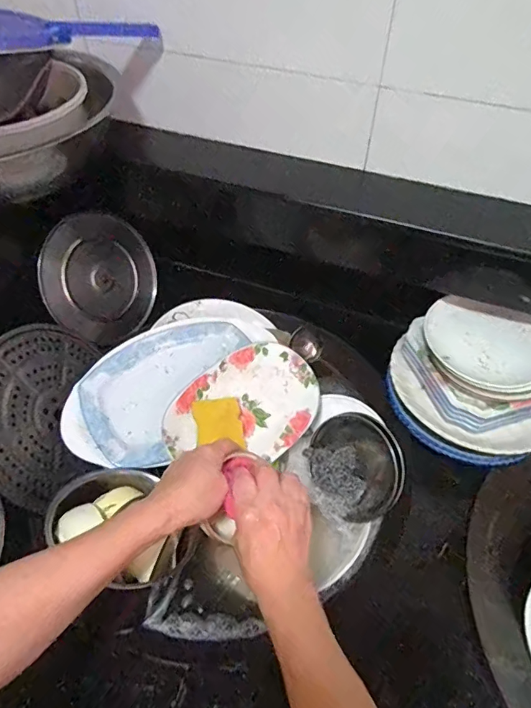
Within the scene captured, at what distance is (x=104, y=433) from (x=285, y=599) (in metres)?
0.359

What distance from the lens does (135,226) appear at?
2.575 ft

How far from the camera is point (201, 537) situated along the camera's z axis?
583mm

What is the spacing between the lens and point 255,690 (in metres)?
0.513

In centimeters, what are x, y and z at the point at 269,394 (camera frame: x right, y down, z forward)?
(0.6, 6.2, 70.9)

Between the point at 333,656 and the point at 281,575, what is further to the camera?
the point at 281,575

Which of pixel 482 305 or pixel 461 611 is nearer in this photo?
pixel 461 611

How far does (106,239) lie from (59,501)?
42.3 cm

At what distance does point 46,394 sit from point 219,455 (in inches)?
12.86

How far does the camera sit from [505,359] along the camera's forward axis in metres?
0.639

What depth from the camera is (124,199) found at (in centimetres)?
75.0

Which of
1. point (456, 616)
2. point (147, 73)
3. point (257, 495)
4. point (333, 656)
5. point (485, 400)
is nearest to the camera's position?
point (333, 656)

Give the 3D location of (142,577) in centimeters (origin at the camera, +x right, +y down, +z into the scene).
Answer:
(-13.6, 24.5, 50.6)

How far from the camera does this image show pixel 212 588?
23.11 inches

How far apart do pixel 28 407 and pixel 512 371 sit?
67.3 centimetres

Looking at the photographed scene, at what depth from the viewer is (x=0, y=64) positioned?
1.690 ft

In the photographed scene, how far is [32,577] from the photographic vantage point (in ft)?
1.210

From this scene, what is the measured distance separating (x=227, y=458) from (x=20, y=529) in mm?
283

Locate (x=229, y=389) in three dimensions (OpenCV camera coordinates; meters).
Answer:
(-0.054, 0.053, 0.694)

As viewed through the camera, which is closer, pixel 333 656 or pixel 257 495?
pixel 333 656

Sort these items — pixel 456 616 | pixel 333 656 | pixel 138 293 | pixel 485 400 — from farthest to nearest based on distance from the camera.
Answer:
pixel 138 293, pixel 485 400, pixel 456 616, pixel 333 656

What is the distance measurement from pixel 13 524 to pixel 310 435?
1.347 ft

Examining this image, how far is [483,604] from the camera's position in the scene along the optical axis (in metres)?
0.564
